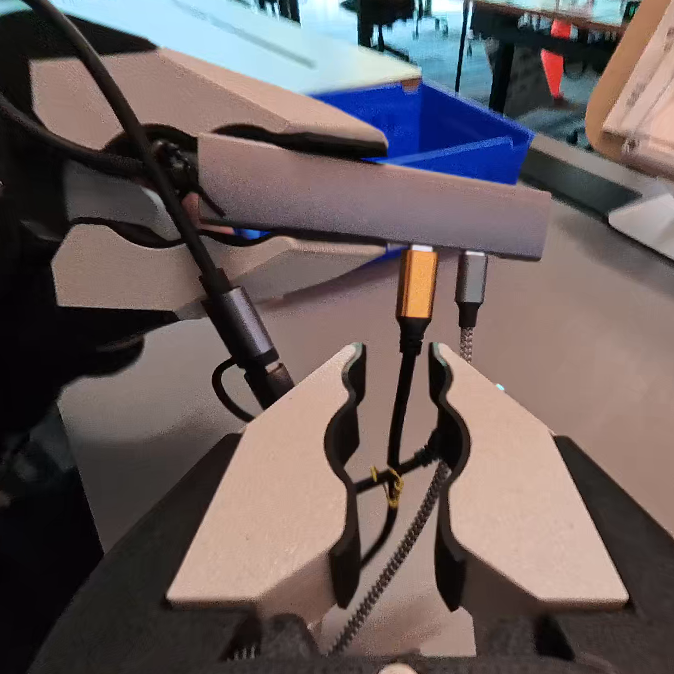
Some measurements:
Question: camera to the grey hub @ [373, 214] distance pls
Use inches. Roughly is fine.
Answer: Around 5 in

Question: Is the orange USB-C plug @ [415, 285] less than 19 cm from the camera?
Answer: Yes

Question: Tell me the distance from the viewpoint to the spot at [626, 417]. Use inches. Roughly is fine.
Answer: Around 12 in

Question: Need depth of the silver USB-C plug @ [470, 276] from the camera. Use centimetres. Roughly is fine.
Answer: Around 13 cm

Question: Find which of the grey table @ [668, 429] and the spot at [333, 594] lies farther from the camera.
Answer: The grey table @ [668, 429]

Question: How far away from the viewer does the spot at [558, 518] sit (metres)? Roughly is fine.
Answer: Around 0.07 m

